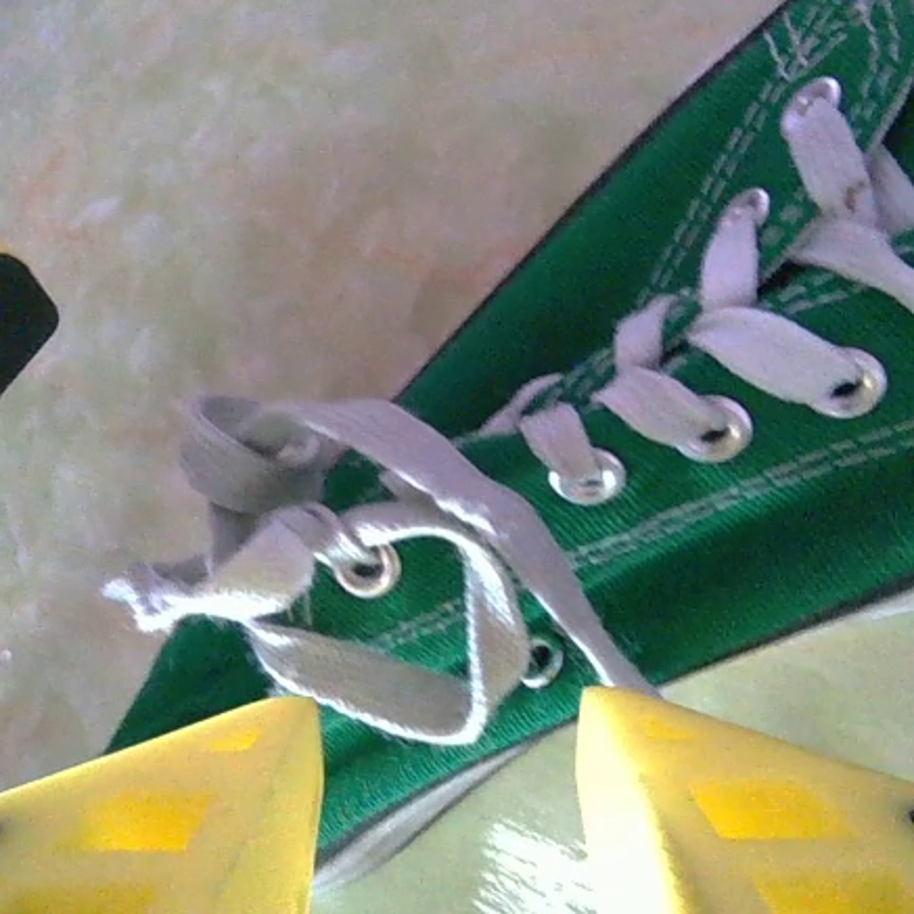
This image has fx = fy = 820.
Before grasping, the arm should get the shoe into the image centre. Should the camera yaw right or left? right
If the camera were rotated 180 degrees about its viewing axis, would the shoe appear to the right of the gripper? no
